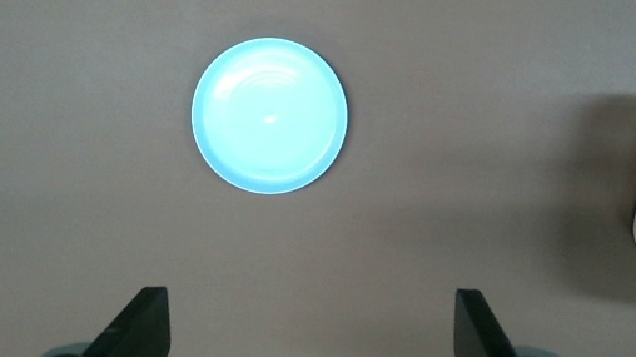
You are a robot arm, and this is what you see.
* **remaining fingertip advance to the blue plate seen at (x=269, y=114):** 16.9 inches
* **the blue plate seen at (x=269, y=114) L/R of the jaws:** left
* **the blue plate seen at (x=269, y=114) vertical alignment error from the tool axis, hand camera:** 1.9 inches up
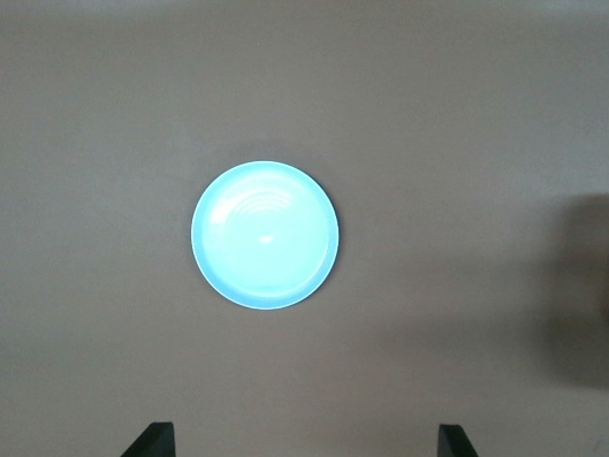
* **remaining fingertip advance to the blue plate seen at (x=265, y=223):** 16.3 inches
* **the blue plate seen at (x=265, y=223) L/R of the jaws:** left
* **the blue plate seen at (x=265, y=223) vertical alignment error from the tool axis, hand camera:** 3.9 inches up
